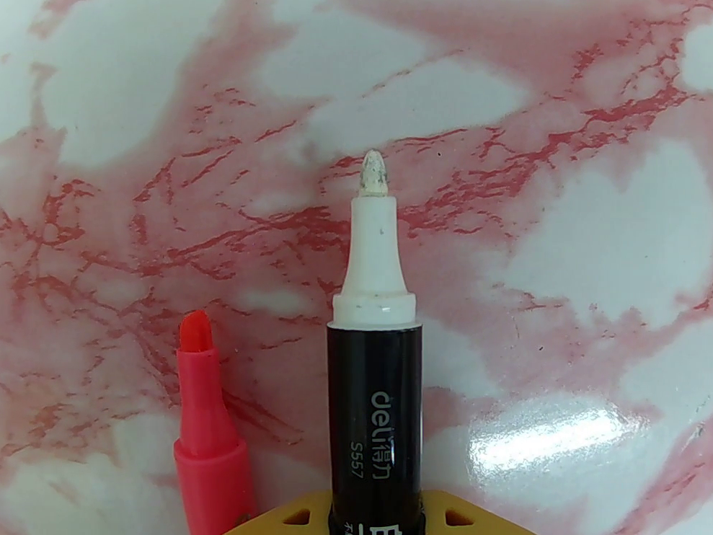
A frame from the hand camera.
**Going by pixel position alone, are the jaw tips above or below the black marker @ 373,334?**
Below

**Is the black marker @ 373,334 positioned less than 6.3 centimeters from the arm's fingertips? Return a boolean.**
True

